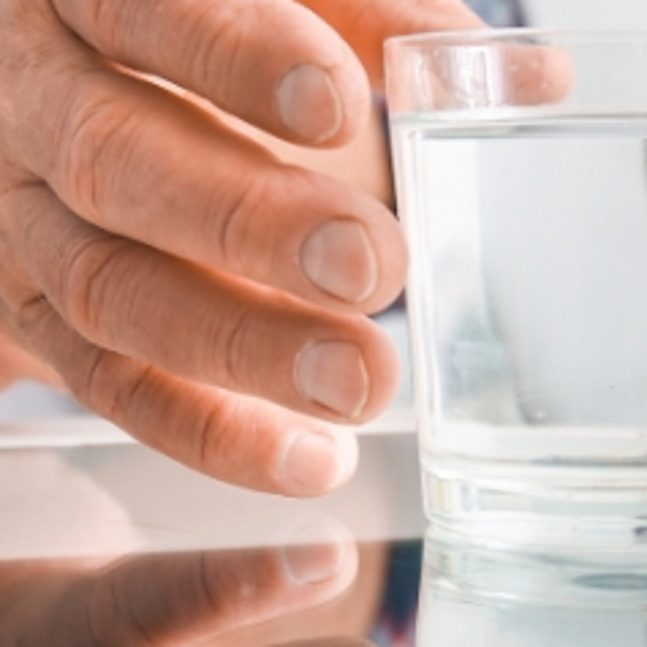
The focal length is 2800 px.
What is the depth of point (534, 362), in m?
0.515
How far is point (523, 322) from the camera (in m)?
0.516
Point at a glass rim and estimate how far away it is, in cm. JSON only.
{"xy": [621, 39], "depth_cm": 50.5}
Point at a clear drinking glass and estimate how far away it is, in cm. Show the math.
Pixel: (610, 275)
Endpoints: (610, 542), (615, 36)
Size in the image = sqrt((615 - 610)^2 + (542 - 36)^2) = 506 px
Physical size: about 9.3 cm
Depth = focal length * physical size / size in the image = 2800 * 9.3 / 506 = 51.5 cm
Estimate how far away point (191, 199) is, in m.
0.541
